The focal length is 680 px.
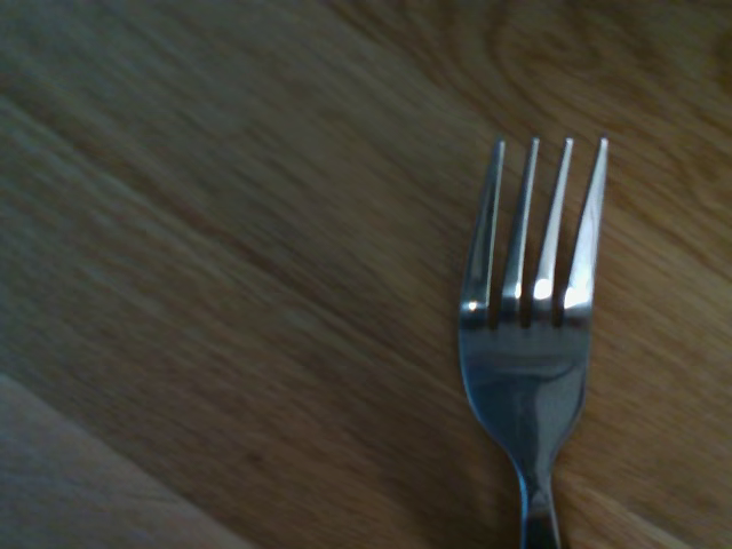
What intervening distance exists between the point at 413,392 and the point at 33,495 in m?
0.087

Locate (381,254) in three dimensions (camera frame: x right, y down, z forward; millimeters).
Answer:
(1, -5, 153)

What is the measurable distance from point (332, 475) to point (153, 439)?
0.040 metres

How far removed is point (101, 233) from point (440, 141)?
7.8 cm

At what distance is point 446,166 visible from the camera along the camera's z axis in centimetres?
15.3

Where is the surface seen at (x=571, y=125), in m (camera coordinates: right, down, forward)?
(0.044, -0.034, 0.153)

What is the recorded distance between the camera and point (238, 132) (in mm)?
154

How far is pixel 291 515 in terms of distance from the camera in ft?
0.497

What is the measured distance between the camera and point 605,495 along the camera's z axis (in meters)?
0.151

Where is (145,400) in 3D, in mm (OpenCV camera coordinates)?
(-51, 27, 153)

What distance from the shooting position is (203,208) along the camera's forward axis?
153 millimetres

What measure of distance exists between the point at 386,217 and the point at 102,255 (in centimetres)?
6.4

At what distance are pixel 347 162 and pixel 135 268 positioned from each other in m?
0.053

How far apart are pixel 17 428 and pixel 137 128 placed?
71mm

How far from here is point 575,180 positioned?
15.3cm

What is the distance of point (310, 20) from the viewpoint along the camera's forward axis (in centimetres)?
15.4

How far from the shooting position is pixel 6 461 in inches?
6.00

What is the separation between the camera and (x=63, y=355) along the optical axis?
0.153 m
